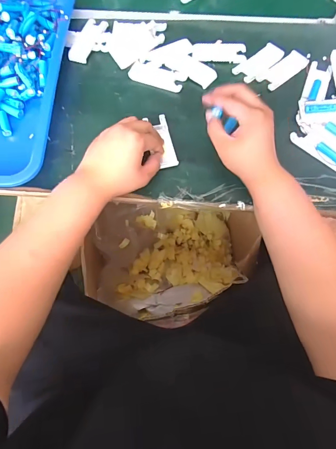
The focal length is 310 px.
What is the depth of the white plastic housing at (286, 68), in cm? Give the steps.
Edge pixels: (268, 89), (308, 59)
Real size: about 9.3 cm
Size in the image = sqrt((308 - 268)^2 + (89 - 59)^2) = 50 px
Depth = focal length * real size / size in the image = 310 * 9.3 / 50 = 57.7 cm
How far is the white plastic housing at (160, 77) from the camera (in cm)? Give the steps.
Edge pixels: (129, 69), (182, 85)
Real size: about 10.1 cm
Size in the image = sqrt((182 - 129)^2 + (85 - 69)^2) = 55 px
Depth = focal length * real size / size in the image = 310 * 10.1 / 55 = 56.9 cm
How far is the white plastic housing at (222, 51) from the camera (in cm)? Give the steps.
Edge pixels: (192, 49), (246, 52)
Real size: about 10.1 cm
Size in the image = sqrt((246 - 192)^2 + (52 - 49)^2) = 54 px
Depth = focal length * real size / size in the image = 310 * 10.1 / 54 = 58.0 cm
